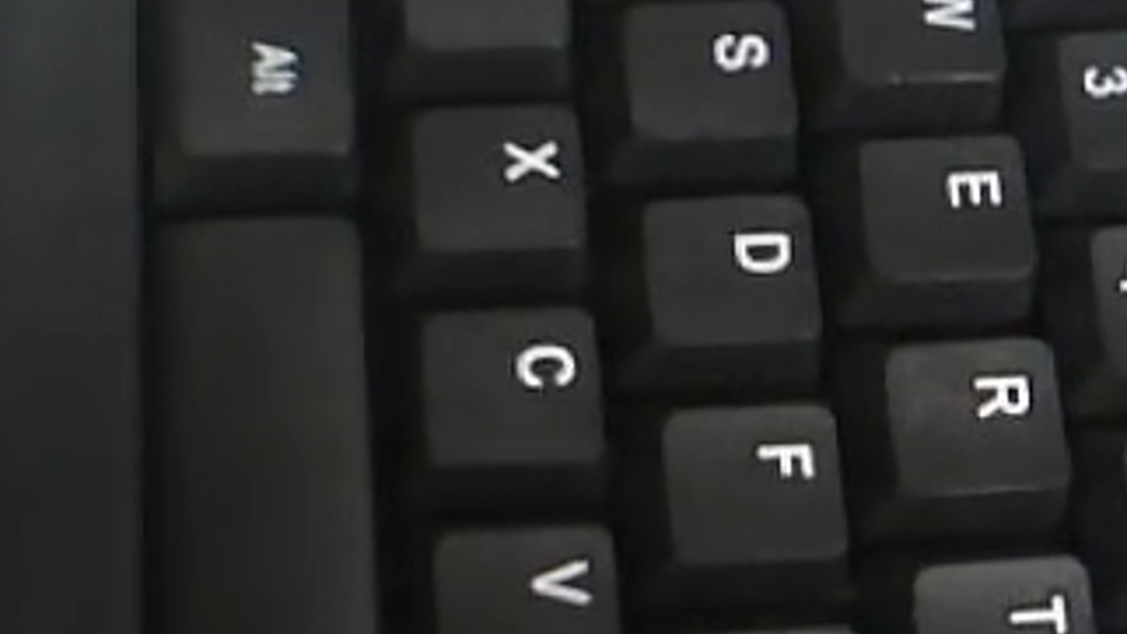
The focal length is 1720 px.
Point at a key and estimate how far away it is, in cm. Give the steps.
Position in the image: (257, 43)
Endpoints: (162, 91), (351, 91)
Size in pixels = 351 - 162 = 189 px
Actual size ~ 1.6 cm
Distance from the camera = focal length * actual size / size in pixels = 1720 * 1.6 / 189 = 14.6 cm
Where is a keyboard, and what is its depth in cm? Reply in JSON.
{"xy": [869, 352], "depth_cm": 14.6}
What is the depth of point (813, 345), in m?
0.145
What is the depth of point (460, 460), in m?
0.140
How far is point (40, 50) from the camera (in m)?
0.153
